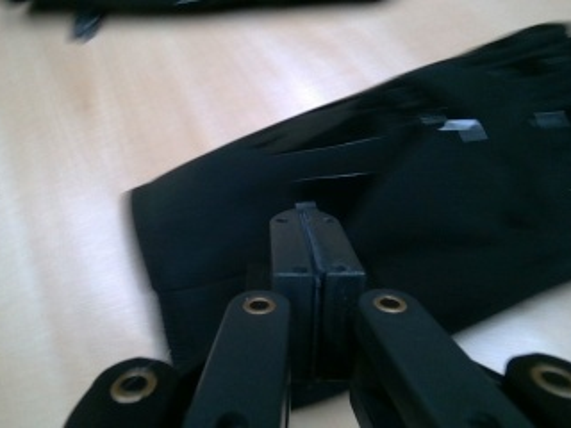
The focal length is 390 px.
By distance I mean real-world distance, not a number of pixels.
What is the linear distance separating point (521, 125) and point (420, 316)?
0.107 m

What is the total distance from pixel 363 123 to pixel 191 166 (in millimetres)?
65

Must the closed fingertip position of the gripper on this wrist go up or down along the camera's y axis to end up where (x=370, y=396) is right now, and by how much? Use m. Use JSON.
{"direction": "down", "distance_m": 0.026}

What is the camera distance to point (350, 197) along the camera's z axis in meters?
0.127

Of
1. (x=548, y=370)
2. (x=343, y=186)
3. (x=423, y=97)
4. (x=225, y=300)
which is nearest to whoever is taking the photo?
(x=548, y=370)

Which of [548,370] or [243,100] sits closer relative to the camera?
[548,370]

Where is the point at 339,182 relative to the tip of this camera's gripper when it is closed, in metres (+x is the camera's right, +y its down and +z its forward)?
(0.014, -0.017, 0.016)

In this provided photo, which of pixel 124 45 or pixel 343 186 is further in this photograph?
pixel 124 45

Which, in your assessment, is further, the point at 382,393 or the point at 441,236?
the point at 441,236

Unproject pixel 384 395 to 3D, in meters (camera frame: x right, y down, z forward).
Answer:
(0.017, 0.031, 0.066)

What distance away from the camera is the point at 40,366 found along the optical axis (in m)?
0.120

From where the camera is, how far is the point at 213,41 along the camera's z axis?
18.1cm

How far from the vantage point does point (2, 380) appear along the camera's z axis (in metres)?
0.118

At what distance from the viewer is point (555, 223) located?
0.115 meters

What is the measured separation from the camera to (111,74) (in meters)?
0.174

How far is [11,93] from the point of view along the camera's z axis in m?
0.171

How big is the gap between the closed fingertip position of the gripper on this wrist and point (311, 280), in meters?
0.038

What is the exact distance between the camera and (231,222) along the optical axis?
0.123m

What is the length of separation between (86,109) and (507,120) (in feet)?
0.551

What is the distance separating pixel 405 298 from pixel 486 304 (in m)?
0.046

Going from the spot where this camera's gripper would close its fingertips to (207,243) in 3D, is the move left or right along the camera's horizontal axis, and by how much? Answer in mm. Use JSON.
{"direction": "left", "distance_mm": 28}

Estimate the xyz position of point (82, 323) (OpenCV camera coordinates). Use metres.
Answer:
(-0.068, 0.037, 0.126)

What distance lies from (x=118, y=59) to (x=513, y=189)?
0.562 ft

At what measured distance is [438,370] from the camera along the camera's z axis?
0.179 ft

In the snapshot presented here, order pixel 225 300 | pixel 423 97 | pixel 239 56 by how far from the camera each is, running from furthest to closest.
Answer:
1. pixel 239 56
2. pixel 423 97
3. pixel 225 300

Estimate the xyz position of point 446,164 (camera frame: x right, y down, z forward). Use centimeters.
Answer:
(5.3, -1.6, 12.9)
